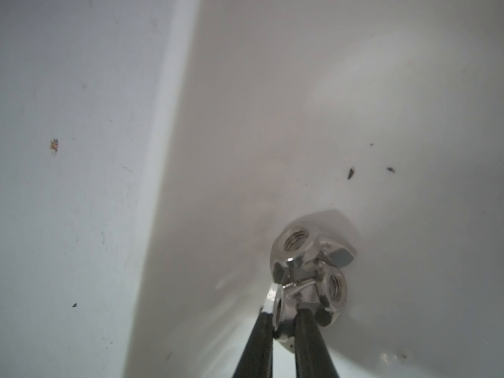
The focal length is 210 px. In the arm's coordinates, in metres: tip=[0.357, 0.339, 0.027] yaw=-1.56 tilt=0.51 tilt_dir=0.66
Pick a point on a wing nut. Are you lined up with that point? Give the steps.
Wing nut: at (307, 291)
Spot straight below the gripper: (280, 300)
Gap right in the picture ≈ 0.015 m
Gap up in the picture ≈ 0.010 m
Picture right, in the arm's axes = (cos(yaw), sin(yaw)) = (cos(-1.56), sin(-1.56)) = (0.011, -1.000)
Picture up, in the arm's axes = (-sin(yaw), cos(yaw)) = (1.000, 0.011)
Move = gap right × picture right + gap up × picture up = 0.015 × (0.011, -1.000) + 0.010 × (1.000, 0.011) = (0.010, -0.015) m
Target = tip + move = (0.357, 0.339) + (0.010, -0.015) = (0.367, 0.324) m
Length of the move = √(0.010² + (-0.015)²) = 0.018 m
Lined up (within 0.02 m)? 0.018 < 0.02, so yes
